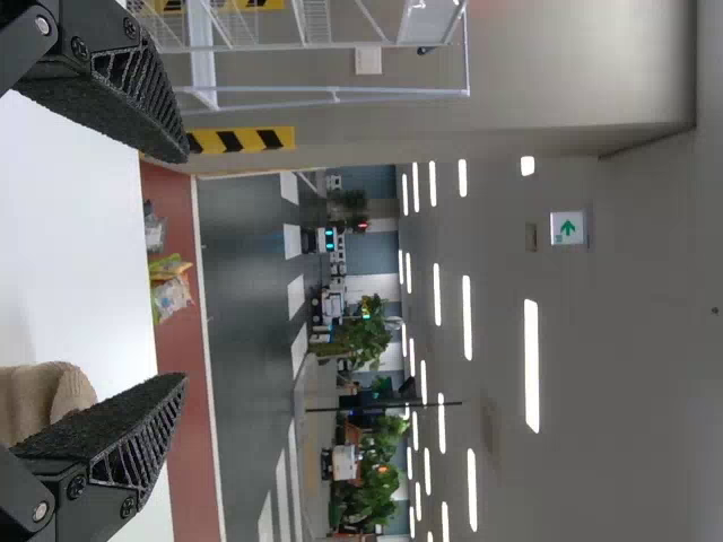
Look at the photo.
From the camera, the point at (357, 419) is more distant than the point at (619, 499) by 10.53 metres.
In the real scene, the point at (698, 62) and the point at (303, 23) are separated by 1.82 metres, point to point.
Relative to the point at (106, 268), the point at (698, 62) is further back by 1.57 metres.
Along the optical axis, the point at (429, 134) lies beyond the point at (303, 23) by 0.50 metres.
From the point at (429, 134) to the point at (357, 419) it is 12.49 metres.
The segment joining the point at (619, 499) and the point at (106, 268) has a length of 3.46 metres.
